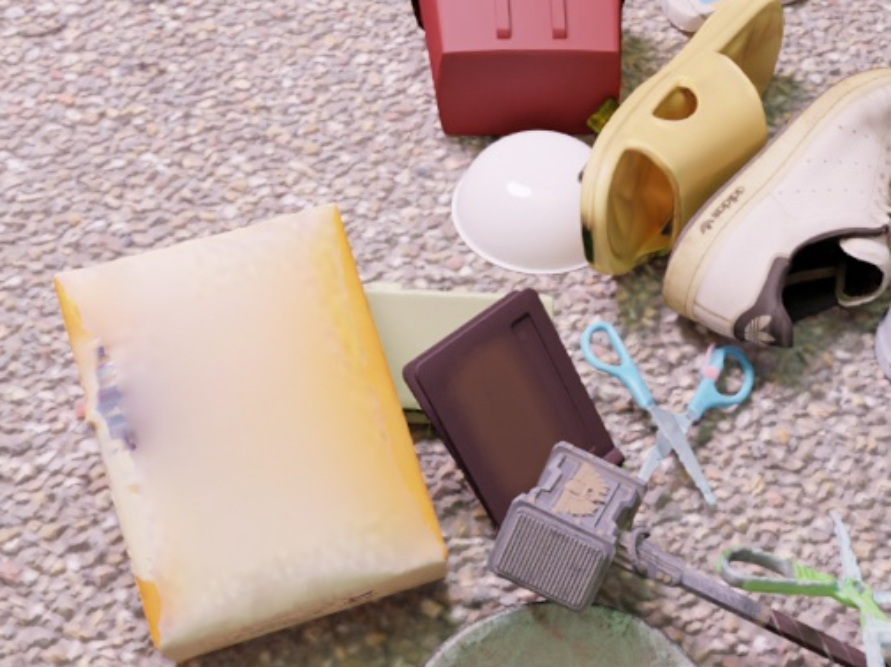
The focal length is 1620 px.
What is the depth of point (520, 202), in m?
0.982
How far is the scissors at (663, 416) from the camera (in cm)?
90.8
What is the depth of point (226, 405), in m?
0.763
